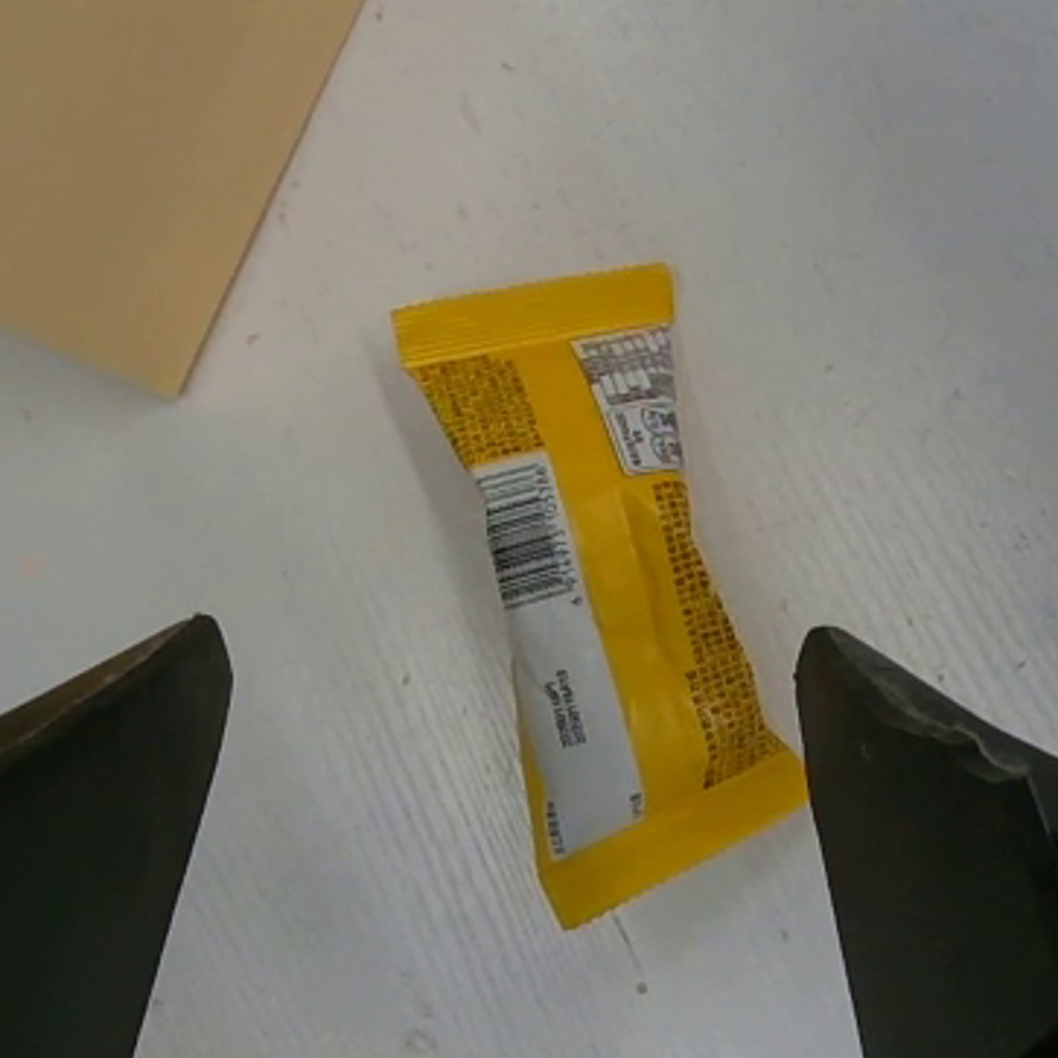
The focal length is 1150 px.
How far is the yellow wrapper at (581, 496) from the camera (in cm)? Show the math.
Physical size ≈ 13.5 cm
Opposite edges: (526, 284), (681, 873)
Apparent size = √((681 - 526)² + (873 - 284)²) = 609 px
Depth = focal length · physical size / apparent size = 1150 · 13.5 / 609 = 25.5 cm
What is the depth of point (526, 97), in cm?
28.3
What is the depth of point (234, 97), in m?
0.26
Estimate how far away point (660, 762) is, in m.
0.24
